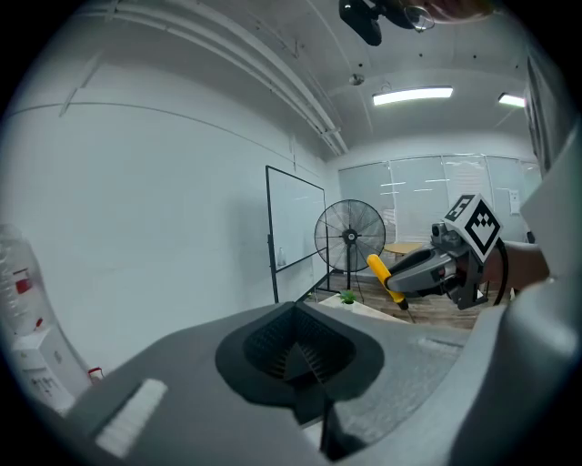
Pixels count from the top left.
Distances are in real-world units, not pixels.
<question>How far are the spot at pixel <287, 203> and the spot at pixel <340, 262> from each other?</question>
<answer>84 cm</answer>
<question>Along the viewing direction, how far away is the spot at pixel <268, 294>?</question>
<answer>135 cm</answer>
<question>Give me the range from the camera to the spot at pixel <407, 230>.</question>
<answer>197 cm</answer>
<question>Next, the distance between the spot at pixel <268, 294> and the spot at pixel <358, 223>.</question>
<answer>116 cm</answer>
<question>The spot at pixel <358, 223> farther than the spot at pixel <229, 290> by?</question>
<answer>25 cm</answer>
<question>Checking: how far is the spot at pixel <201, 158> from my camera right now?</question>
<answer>81 cm</answer>
